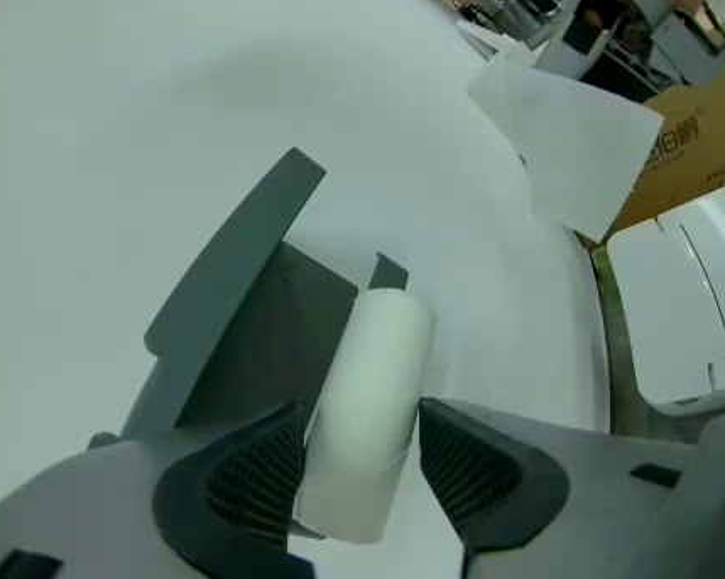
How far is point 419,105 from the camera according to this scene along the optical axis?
1.340ft

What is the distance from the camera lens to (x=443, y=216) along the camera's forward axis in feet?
1.084

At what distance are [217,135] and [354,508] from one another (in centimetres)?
26.8

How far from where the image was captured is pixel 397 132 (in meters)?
0.331

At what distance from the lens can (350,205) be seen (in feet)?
0.800

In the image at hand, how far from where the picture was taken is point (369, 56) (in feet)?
1.227

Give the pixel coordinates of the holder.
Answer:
(242, 304)

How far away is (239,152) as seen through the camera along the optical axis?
19.1 centimetres

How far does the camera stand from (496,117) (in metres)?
0.169

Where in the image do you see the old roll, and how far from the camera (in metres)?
(369,380), 0.097 metres

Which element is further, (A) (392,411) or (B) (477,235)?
(B) (477,235)

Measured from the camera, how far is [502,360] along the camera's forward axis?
1.057 feet

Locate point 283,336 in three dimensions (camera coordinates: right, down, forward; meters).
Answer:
(-0.056, 0.034, 0.174)

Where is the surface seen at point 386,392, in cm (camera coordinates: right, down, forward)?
(0.9, 4.0, 9.6)

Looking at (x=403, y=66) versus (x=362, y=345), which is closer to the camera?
(x=362, y=345)

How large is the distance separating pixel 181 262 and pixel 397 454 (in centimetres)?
16.9

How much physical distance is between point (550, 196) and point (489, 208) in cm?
27.6

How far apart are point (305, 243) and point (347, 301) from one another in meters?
0.059

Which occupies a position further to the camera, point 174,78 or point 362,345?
point 174,78
